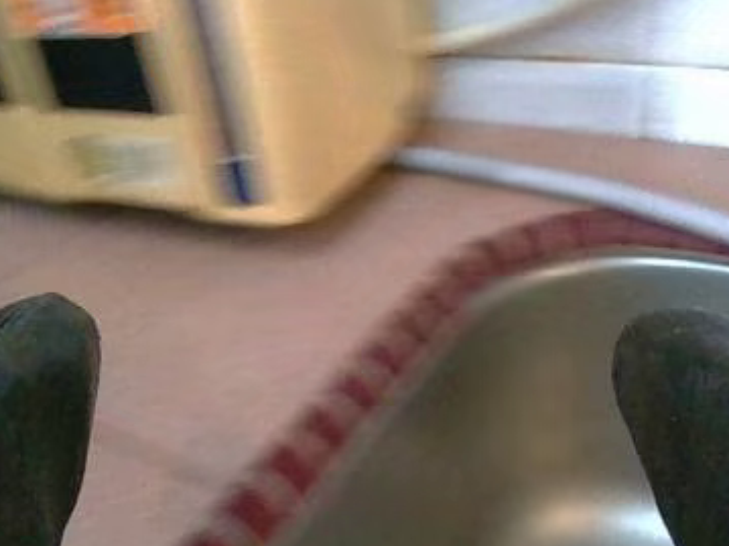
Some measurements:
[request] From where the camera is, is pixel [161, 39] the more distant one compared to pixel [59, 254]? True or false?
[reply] False
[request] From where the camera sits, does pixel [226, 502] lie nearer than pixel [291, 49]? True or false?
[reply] True
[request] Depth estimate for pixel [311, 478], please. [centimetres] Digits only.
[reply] 24.6
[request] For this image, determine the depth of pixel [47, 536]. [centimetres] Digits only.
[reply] 7.9
